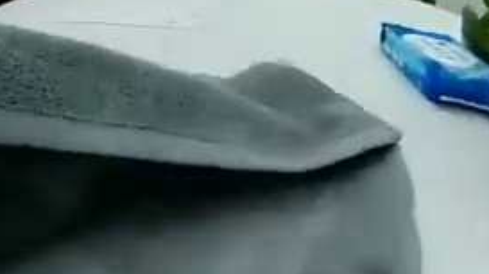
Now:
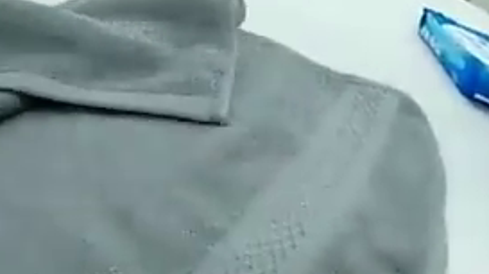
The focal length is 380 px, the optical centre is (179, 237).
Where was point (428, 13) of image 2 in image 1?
[387, 27]
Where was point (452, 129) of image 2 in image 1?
[418, 135]
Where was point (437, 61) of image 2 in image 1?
[401, 73]
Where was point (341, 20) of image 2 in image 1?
[305, 52]
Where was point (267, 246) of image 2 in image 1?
[247, 271]
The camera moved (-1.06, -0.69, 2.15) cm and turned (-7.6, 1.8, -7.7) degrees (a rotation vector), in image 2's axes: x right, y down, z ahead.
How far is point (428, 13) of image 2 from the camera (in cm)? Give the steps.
Same point in image 1: (387, 27)
Lens distortion: too large to triangulate
Estimated depth: about 31.3 cm
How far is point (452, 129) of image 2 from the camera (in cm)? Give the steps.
Same point in image 1: (418, 135)
Lens distortion: too large to triangulate
Estimated depth: about 22.4 cm
